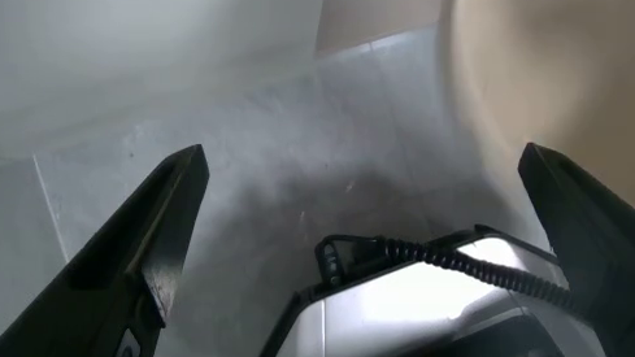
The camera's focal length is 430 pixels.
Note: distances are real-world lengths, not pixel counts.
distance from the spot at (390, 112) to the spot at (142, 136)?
369 millimetres.

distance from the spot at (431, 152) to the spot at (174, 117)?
393 millimetres.

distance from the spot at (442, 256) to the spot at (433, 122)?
288 millimetres.

